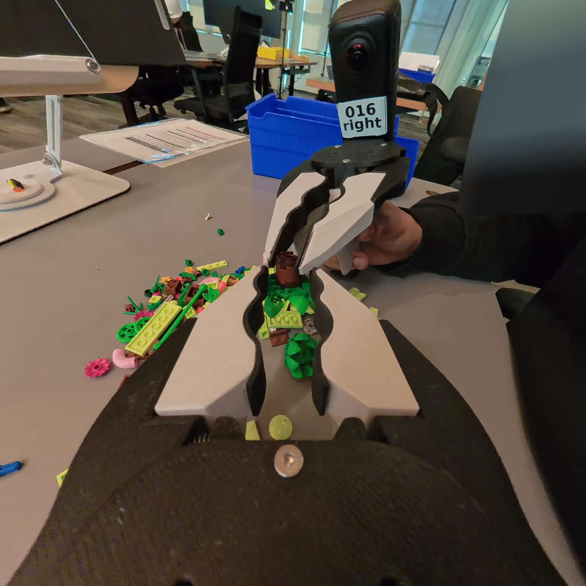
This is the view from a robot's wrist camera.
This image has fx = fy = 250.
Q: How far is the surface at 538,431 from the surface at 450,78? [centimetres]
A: Around 645.3 centimetres, point to point.
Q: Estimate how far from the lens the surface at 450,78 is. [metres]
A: Roughly 4.473 metres from the viewpoint.
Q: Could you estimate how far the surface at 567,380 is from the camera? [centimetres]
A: 18.4 centimetres, roughly.
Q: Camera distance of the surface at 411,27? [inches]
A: About 187.2 inches.
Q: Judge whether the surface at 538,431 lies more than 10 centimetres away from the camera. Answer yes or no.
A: Yes.
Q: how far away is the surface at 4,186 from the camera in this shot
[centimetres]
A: Looks like 31.0 centimetres.
